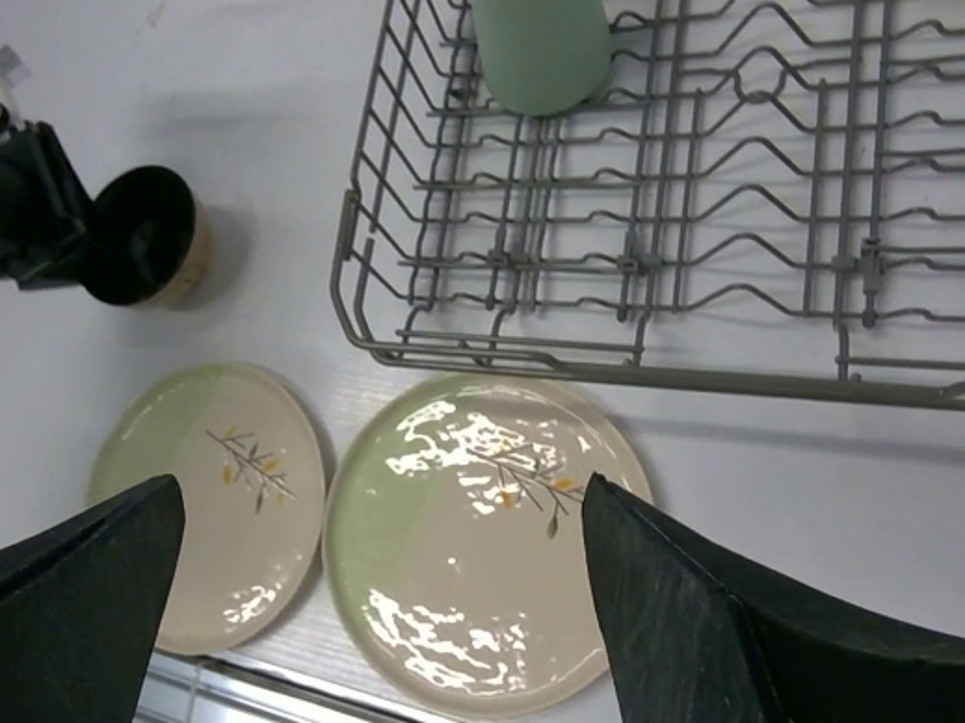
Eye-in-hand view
[request] Operator question: is the dish rack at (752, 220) to the gripper's left in this view?
[reply] no
[request] How much approach distance remains between the fingertips and the dish rack?
[reply] About 0.286 meters along the axis.
